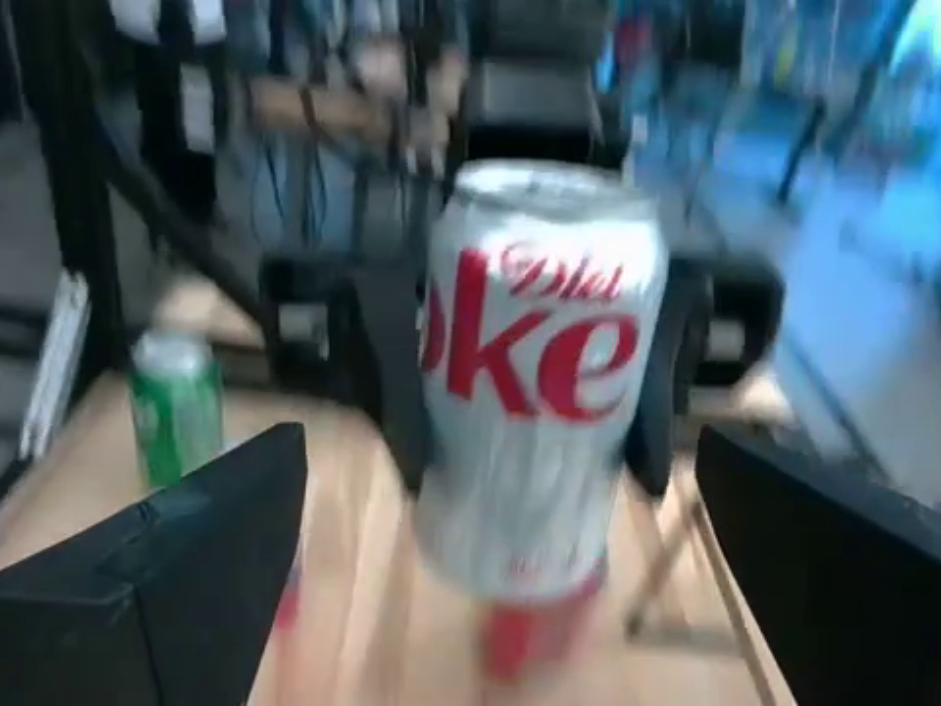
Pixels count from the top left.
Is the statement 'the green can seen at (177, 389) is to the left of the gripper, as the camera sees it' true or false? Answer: True
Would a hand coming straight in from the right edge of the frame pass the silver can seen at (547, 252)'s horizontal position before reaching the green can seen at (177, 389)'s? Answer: Yes
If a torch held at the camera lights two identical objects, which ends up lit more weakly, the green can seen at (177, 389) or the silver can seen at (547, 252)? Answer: The green can
